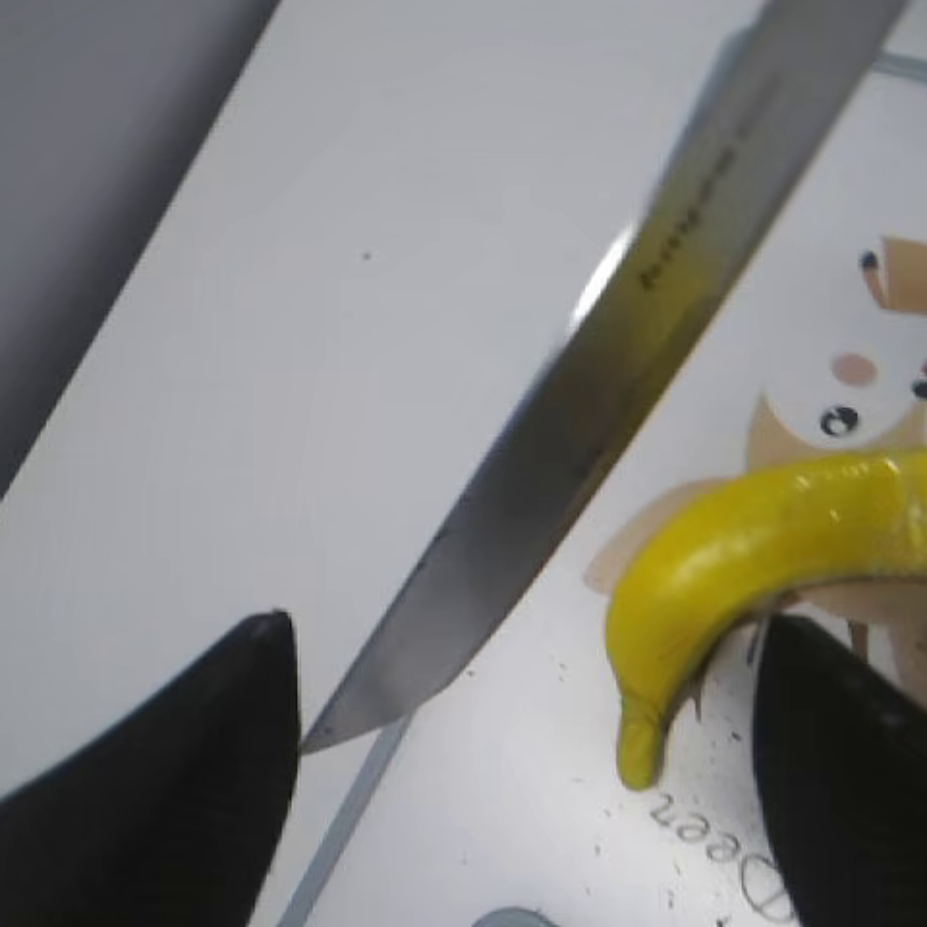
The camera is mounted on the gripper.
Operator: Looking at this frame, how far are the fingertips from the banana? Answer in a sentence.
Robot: That's about 16.8 centimeters.
